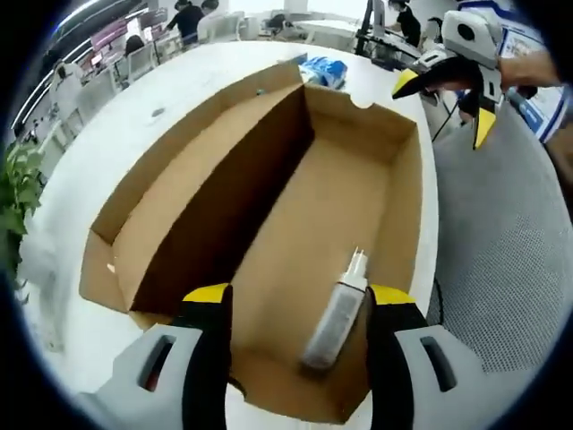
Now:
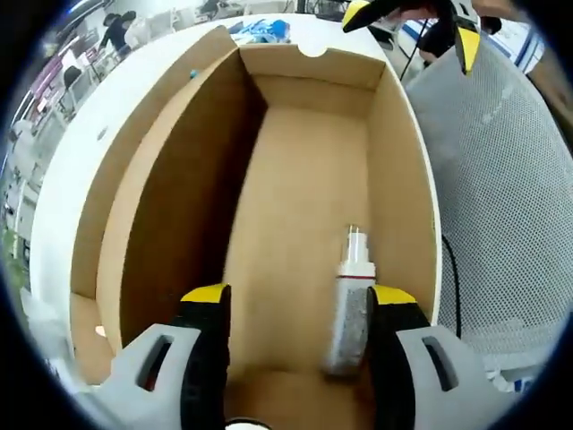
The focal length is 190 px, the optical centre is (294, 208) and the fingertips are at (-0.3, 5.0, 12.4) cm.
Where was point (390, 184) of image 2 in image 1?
[395, 221]
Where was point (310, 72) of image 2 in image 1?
[355, 118]
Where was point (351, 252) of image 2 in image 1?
[351, 267]
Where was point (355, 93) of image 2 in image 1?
[387, 143]
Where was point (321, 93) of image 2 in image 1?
[360, 137]
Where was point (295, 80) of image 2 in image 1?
[341, 121]
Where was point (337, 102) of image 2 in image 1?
[370, 147]
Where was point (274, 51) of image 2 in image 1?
[331, 95]
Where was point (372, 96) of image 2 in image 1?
[399, 148]
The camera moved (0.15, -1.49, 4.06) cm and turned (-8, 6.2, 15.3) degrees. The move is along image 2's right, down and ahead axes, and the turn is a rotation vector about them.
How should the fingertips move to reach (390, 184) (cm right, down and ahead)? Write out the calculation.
Same point in image 1: (395, 221)
Lens distortion: too large to triangulate
Estimated depth: about 13.5 cm
Right of the camera: about 7.5 cm
Down from the camera: about -1.8 cm
From the fingertips = (right, down, depth) - fingertips = (7.5, -1.8, 13.5) - (-0.3, 5.0, 12.4) = (7.8, -6.8, 1.1) cm
If I closed now, would that point be between the fingertips? no
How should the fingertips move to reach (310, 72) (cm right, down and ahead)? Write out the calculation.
Same point in image 1: (355, 118)
Lens distortion: too large to triangulate
Estimated depth: about 16.2 cm
Right of the camera: about 1.6 cm
Down from the camera: about -14.2 cm
From the fingertips = (right, down, depth) - fingertips = (1.6, -14.2, 16.2) - (-0.3, 5.0, 12.4) = (1.9, -19.2, 3.8) cm
If I closed now, would that point be between the fingertips? no
